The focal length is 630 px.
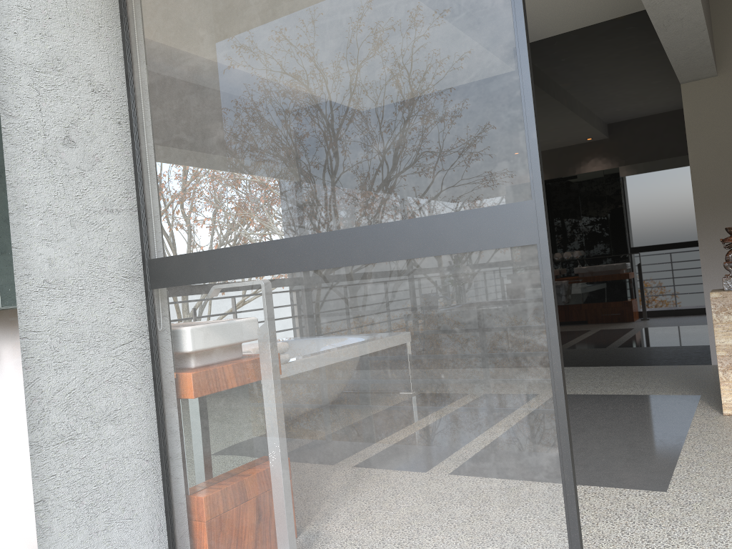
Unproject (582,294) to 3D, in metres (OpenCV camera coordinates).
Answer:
(1.94, 0.23, 5.68)

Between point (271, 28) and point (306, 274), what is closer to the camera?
point (306, 274)

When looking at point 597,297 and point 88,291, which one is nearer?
point 88,291

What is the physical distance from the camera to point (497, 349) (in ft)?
5.43

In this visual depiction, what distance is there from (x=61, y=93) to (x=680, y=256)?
491 cm

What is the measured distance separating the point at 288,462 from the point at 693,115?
175 inches

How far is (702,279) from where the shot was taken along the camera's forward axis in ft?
17.0

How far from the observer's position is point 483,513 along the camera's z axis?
9.59ft

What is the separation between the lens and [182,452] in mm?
2472

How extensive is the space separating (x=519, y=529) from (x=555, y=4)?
3982mm

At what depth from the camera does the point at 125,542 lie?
6.04 feet

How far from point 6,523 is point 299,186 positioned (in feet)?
6.29

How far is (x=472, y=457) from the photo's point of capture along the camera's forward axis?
2.49 metres

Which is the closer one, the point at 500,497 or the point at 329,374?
the point at 329,374

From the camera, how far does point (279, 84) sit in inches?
148

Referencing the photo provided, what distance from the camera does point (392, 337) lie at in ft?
4.38

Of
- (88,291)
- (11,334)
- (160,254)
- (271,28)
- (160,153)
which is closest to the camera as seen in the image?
(88,291)

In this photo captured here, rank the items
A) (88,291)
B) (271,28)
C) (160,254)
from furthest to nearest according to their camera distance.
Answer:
1. (271,28)
2. (160,254)
3. (88,291)

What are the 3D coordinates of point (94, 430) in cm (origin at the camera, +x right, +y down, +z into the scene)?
(-77, 46, 179)

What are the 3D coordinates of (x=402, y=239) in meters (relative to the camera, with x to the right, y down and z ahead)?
(0.09, -0.07, 1.51)

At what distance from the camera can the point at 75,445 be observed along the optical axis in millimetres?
1739

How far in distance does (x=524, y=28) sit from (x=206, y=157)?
2.59 meters

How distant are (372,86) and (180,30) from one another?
1.56 meters
